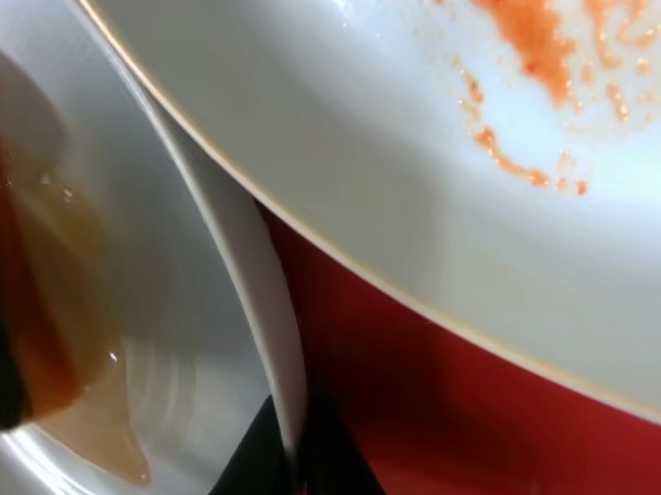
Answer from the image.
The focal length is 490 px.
Input: Tell me the distance between the camera and the point at [579, 418]. [centimetres] A rough figure will do.
Output: Approximately 7 centimeters
Input: Depth ordering question: the point at [29, 381] in front of the point at [398, 64] relative to the camera? Reply YES or NO.
Output: NO
Input: I want the one farther from the camera, the point at [596, 135] or the point at [79, 459].
Output: The point at [79, 459]
Input: Determine whether the point at [120, 219] is positioned at a distance of less than 13 centimeters from the camera. Reply YES or NO.
Output: YES
Input: Find the depth of the point at [131, 258]. [centimetres] A rough figure will do.
Output: Approximately 10 centimeters
Input: Could you tell me how far apart the point at [79, 459] and the point at [579, 418] really are in centimetres? A rough figure will do.
Output: Approximately 13 centimeters
Input: How far from the point at [120, 219] is the point at [398, 64] in centimetres? A rough figure will do.
Output: Approximately 7 centimeters
